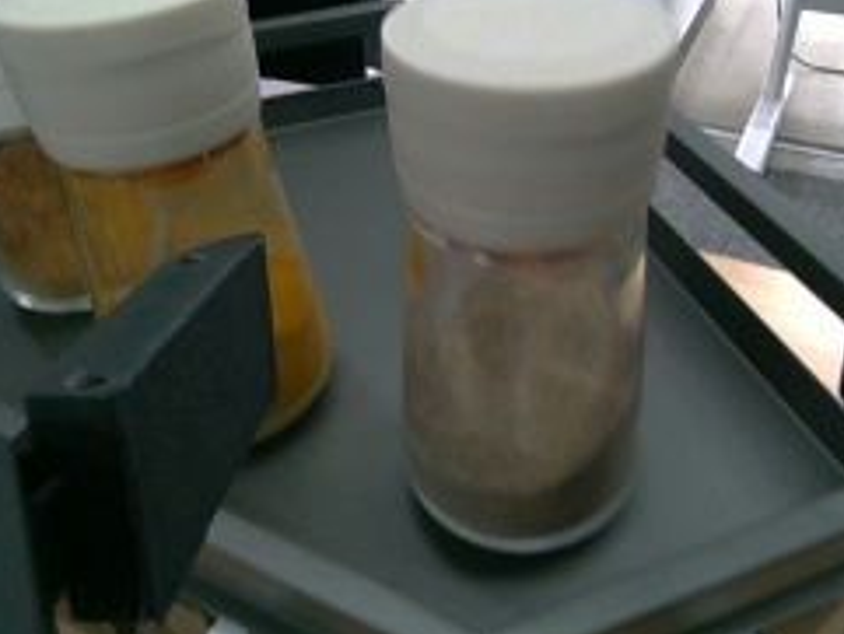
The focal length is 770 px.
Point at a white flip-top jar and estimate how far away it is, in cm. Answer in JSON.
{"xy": [534, 61], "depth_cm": 13.2}
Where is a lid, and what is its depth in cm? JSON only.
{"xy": [120, 29], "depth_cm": 15.7}
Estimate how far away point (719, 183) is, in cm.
24.6
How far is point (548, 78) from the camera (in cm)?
12.7
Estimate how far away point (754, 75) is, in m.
2.140
